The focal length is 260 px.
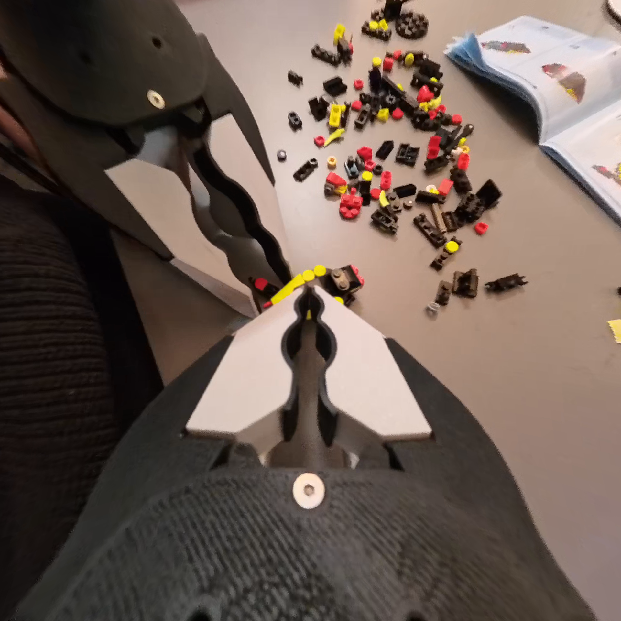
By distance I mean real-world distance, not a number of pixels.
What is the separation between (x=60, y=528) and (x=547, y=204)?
34.9 cm

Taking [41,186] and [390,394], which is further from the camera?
[41,186]

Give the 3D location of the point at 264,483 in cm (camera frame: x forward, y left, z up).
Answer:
(5.1, 0.9, -3.4)

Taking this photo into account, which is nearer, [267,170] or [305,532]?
[305,532]

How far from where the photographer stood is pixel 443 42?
25.1cm

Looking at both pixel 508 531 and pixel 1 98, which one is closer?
pixel 508 531

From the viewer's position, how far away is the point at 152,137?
4.92 inches

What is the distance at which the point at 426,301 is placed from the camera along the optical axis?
0.601 feet

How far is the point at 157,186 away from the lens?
11.5 cm

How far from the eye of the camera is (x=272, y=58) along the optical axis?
24.4cm

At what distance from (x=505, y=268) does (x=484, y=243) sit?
0.02 m

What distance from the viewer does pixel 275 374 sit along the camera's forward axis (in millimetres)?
80

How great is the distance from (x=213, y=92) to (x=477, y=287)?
0.19 metres

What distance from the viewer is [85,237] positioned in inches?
7.48

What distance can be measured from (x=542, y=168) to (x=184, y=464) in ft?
1.01

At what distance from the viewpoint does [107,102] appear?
99 millimetres

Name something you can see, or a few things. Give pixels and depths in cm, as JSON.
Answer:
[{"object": "open instruction booklet", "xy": [554, 84], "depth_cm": 21.0}]

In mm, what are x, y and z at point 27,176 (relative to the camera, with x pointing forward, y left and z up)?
(181, 196, 93)
